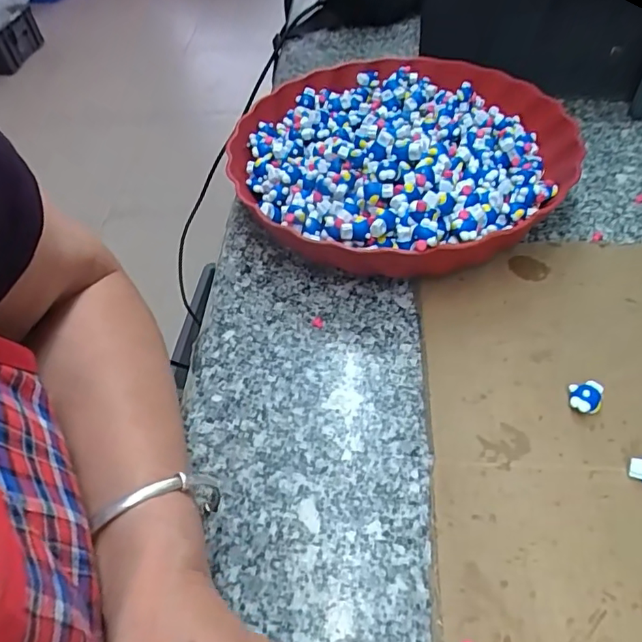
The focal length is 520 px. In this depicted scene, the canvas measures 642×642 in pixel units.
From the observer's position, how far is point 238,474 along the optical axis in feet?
0.902

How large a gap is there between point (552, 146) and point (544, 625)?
1.052 ft

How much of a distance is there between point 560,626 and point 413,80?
41.3cm

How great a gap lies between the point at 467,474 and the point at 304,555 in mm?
90

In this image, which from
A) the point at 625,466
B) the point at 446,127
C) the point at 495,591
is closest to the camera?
the point at 495,591

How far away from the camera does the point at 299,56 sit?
2.128 feet

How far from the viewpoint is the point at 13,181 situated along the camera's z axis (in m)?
0.222

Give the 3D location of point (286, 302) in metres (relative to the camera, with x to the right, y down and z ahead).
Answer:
(-0.023, -0.013, 0.352)

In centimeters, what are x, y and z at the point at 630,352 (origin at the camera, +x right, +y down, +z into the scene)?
(18.0, 1.8, 30.4)

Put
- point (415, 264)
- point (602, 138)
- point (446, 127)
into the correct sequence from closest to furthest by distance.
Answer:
1. point (415, 264)
2. point (446, 127)
3. point (602, 138)

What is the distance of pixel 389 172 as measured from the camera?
32.2 cm

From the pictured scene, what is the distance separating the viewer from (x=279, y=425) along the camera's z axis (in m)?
0.292

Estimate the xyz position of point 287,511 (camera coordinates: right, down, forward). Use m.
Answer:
(-0.017, 0.095, 0.261)

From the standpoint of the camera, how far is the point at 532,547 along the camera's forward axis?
240 mm

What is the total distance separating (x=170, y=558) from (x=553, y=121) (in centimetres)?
38.6

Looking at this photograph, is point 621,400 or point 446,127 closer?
point 621,400

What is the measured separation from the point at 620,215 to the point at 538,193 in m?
0.093

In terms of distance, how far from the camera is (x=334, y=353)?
322 mm

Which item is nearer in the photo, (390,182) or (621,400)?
(621,400)

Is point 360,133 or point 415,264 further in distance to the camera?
point 360,133

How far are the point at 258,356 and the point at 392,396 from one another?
0.283 feet

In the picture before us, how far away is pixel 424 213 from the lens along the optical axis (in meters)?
0.297

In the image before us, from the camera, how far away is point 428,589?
0.770 ft
